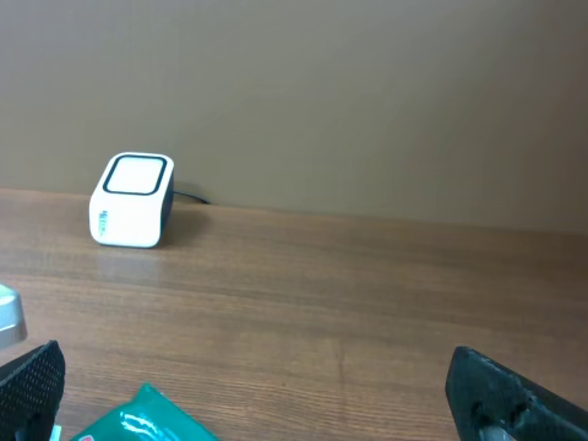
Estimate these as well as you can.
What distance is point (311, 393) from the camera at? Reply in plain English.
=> 31.9 cm.
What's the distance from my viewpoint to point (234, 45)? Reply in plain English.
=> I'd estimate 53.6 cm.
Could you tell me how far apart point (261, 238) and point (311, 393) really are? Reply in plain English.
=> I get 26.2 cm.
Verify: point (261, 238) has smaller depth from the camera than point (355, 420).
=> No
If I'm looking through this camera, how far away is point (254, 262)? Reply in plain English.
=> Maybe 48.9 cm.
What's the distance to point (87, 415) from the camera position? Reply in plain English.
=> Point (87, 415) sits about 27.3 cm away.
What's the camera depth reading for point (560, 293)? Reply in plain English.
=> Approximately 50.9 cm.
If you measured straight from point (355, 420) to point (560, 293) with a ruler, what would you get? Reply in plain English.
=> Approximately 34.8 cm.
